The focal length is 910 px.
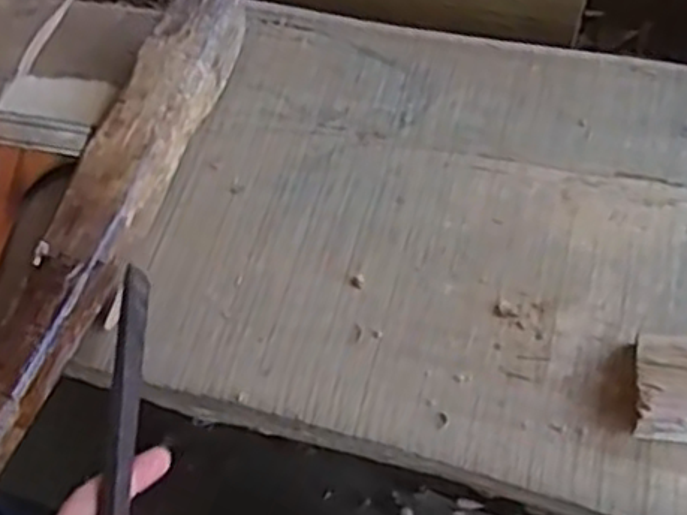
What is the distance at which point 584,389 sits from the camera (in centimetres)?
50.7

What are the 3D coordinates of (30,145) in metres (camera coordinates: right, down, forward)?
(-0.204, -0.073, 0.579)

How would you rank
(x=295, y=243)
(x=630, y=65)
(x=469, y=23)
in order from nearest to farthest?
(x=295, y=243) → (x=630, y=65) → (x=469, y=23)

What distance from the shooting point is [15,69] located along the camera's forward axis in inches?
24.39

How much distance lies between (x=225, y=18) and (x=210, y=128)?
7.1cm

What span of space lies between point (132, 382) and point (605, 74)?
1.216 feet

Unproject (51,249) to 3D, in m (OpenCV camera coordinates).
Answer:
(-0.166, -0.005, 0.506)

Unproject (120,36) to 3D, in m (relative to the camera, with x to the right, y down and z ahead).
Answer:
(-0.162, -0.160, 0.649)

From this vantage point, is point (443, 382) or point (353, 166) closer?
point (443, 382)

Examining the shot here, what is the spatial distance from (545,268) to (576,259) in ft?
0.064

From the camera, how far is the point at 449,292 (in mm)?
536

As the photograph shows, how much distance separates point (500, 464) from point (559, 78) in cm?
26.5

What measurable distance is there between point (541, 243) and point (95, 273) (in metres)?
0.262

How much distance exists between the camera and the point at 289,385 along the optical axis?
0.513 m

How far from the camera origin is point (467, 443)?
0.494 m

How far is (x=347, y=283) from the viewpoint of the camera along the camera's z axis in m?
0.541

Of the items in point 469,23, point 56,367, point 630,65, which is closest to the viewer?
point 56,367

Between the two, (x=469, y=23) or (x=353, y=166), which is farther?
(x=469, y=23)

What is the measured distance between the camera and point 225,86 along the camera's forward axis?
60.9cm

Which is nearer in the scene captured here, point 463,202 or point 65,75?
point 463,202

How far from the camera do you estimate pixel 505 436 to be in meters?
0.496

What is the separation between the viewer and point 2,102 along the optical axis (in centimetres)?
59.5

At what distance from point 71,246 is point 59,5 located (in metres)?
0.237
